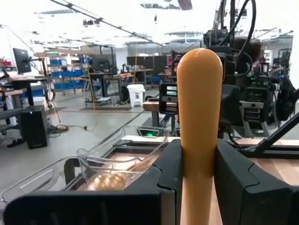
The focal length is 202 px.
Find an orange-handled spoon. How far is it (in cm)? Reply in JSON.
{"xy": [198, 125], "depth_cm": 8.7}
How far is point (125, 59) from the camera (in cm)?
553.7
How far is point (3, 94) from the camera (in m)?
3.055
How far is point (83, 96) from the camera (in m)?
5.633
